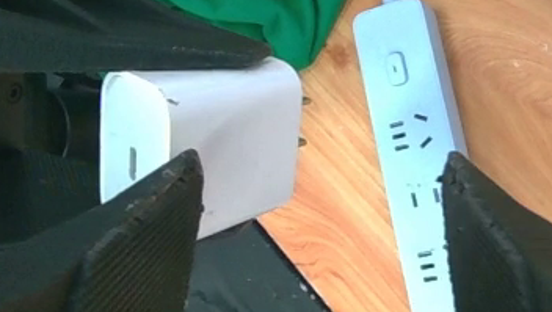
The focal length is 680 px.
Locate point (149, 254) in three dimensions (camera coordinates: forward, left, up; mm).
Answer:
(117, 20, -16)

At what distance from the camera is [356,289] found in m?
0.406

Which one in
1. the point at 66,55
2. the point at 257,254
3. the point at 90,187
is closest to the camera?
the point at 66,55

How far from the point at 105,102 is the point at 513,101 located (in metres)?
0.258

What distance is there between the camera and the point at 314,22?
15.89 inches

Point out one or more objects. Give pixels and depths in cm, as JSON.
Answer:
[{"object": "strip", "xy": [411, 160], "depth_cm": 35.8}]

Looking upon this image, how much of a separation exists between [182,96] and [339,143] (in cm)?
27.0

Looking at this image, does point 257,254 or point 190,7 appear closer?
point 190,7

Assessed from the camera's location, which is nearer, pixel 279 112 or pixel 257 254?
pixel 279 112

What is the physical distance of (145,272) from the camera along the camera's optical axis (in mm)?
115

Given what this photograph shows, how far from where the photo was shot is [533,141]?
34.9 centimetres

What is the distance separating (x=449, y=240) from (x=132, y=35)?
0.086 meters

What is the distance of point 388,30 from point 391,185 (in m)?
0.085

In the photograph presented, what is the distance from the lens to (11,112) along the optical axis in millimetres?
205

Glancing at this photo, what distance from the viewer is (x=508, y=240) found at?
9.4 centimetres

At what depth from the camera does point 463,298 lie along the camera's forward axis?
0.385 feet

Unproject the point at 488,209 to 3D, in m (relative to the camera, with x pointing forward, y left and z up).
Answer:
(0.107, -0.034, -0.009)

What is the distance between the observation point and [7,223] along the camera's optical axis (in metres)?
0.174
